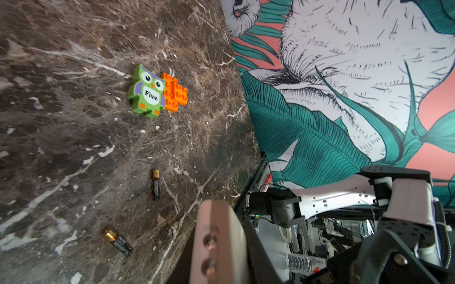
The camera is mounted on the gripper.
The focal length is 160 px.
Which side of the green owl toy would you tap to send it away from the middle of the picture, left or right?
right
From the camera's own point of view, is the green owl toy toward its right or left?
left
